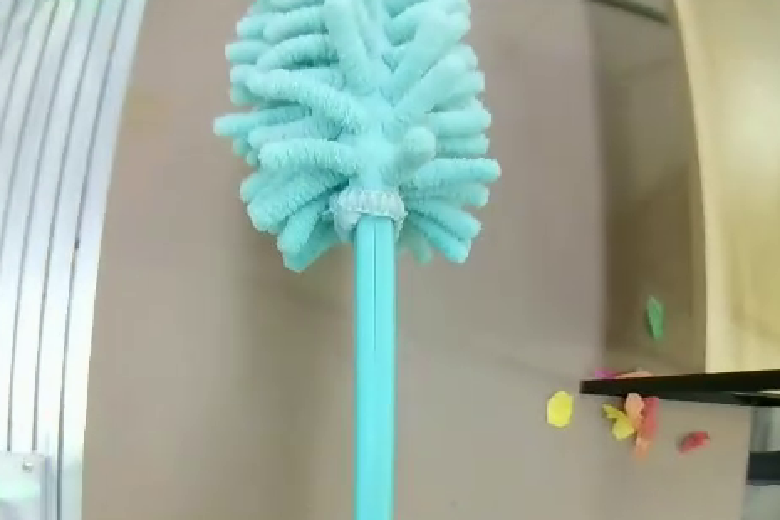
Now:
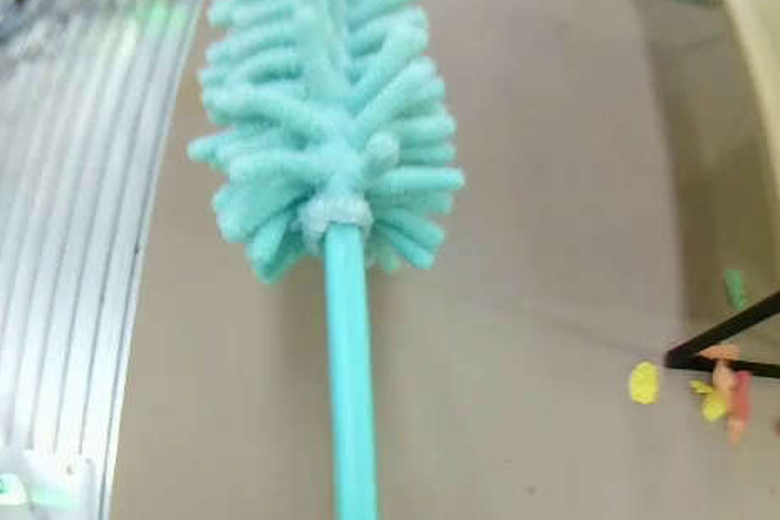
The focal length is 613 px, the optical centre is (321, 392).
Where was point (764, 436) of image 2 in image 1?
[667, 453]
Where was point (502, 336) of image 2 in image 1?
[437, 363]
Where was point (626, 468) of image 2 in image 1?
[543, 481]
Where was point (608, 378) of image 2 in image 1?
[530, 402]
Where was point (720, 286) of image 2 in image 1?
[641, 316]
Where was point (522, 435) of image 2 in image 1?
[453, 452]
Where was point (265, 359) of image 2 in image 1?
[219, 382]
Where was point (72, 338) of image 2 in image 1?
[18, 334]
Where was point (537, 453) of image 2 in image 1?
[466, 468]
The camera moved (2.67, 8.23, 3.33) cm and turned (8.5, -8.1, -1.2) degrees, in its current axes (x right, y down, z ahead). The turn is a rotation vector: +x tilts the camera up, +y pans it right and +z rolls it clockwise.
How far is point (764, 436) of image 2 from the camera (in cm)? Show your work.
Same point in image 1: (667, 453)
Lens distortion: too large to triangulate
Depth by eye ≈ 33.7 cm
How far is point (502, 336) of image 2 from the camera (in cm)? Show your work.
Same point in image 1: (437, 363)
Lens distortion: small
With the camera's turn undone = (437, 363) rotated by (-8.5, 8.1, 1.2) degrees = (530, 458)
Disparity in y = 458 − 336 = 122 px
Pixels from centre = 458 − 392 = 66 px
Depth = (focal length × move down − pixels from centre × move ahead) / disparity = (613 × 8.23 − 66 × 3.33) / 122 = (5044.99 − 219.78) / 122 = 4825.21 / 122 = 39.6 cm
